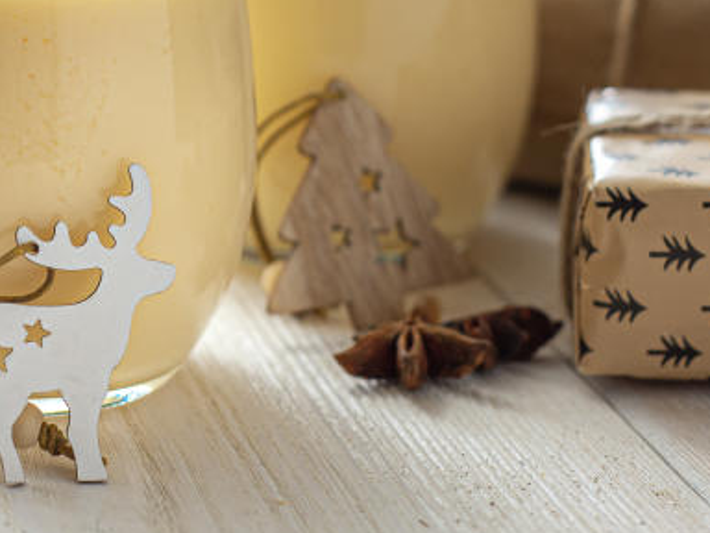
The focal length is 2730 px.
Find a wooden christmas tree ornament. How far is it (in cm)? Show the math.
Position in the image: (357, 221)
Edges: (339, 80), (372, 324)
Apparent span = sqrt((372 - 339)^2 + (324 - 80)^2) = 246 px
Real span: about 4.7 cm
Distance from the camera = focal length * real span / apparent span = 2730 * 4.7 / 246 = 52.2 cm
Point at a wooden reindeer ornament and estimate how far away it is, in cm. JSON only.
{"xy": [52, 339], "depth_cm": 45.1}
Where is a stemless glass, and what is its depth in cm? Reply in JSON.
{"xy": [21, 52], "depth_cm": 45.0}
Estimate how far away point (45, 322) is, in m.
0.45
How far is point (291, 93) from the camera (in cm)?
52.9
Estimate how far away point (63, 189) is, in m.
0.46
